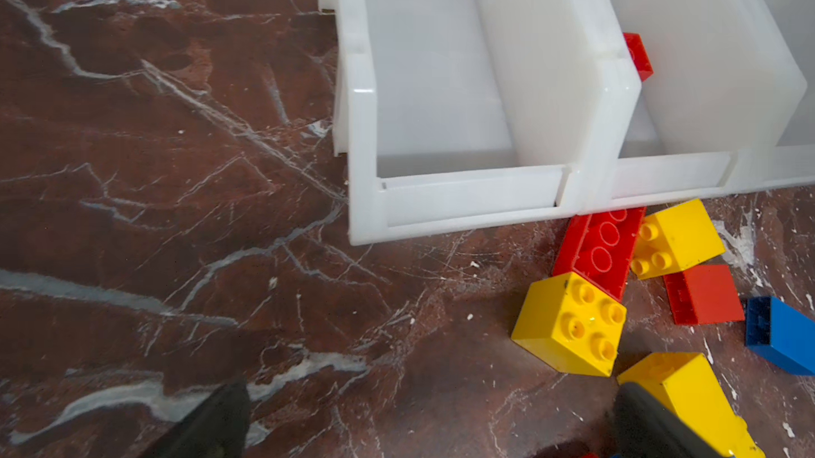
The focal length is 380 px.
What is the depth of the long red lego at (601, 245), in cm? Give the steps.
True size ≈ 3.8 cm
Opposite edges: (565, 236), (632, 254)
Size in the image = sqrt((632 - 565)^2 + (254 - 236)^2) = 69 px
Distance from the camera = focal length * true size / size in the image = 380 * 3.8 / 69 = 20.9 cm
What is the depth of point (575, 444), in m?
0.19
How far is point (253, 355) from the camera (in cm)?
16.3
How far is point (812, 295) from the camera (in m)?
0.27
